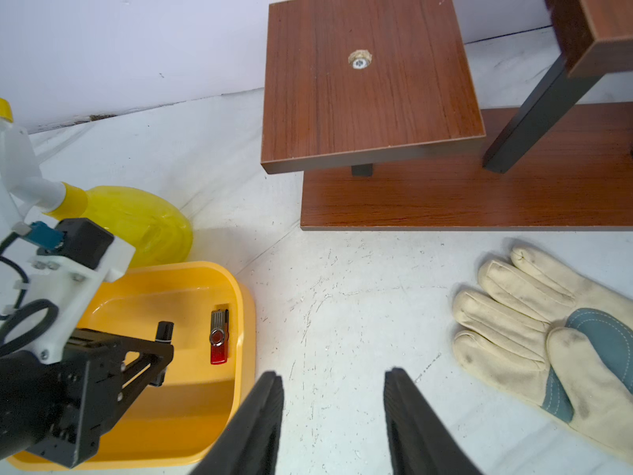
Please report the distance between the lens and the work glove at column 551, row 341. Use centimetres. Roughly is fine. Leave out the unit. Answer: 25
How far is the wood-grain stepped stand at column 365, row 82 from where the picture was taken in centimetres? Roughly is fine. Leave out the unit. Answer: 19
What's the depth of the spot at column 546, row 447 in this frame in centimetres? Roughly is fine. Leave out the unit. Answer: 24
distance camera the spot at column 44, row 37
Use centimetres. Roughly is fine. Leave out the unit. Answer: 35
How far away from the viewer does the spot at column 90, row 235 sit in centimetres? Roughly is fine. Leave out the unit. Answer: 20
Give me the range from the camera to the spot at column 202, row 324. Use centimetres. Roughly is fine. Leave out the unit. Answer: 33
Camera-to-spot at column 194, row 25 range in centimetres? Roughly is fine. Leave out the unit. Answer: 34
I'd like the distance from the camera to the spot at column 137, row 126. Use centimetres. Roughly is fine. Leave out the unit. Answer: 45
